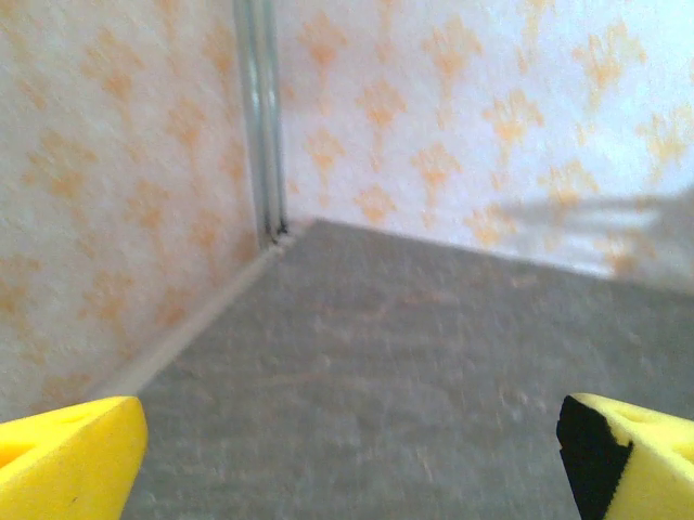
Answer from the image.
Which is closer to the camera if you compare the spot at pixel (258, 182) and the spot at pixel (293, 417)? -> The spot at pixel (293, 417).
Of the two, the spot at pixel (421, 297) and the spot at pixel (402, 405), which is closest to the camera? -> The spot at pixel (402, 405).
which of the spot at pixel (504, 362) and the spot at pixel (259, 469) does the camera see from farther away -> The spot at pixel (504, 362).
